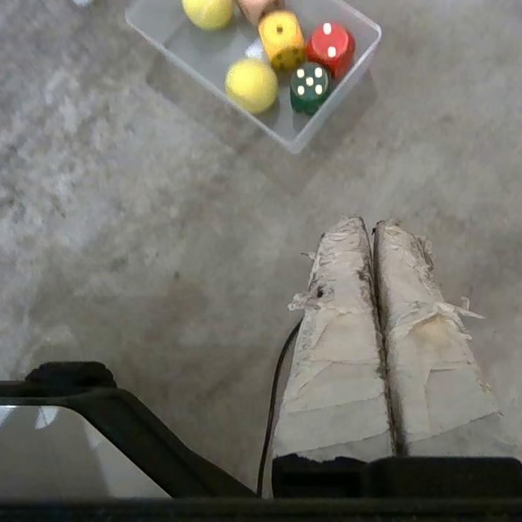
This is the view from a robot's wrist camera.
1. Check whether the width of the tennis ball located at [251, 82] is under 0.046 m.
no
2. Camera-to-yellow die located at [280, 30] range? Reply in plain English.
Around 0.564 m.
3. How wide does the green die located at [309, 84] measure? Reply in plain English.
Probably around 0.048 m.
4. Can I get the width of the red die located at [329, 49]? Reply in plain English.
Approximately 0.059 m.
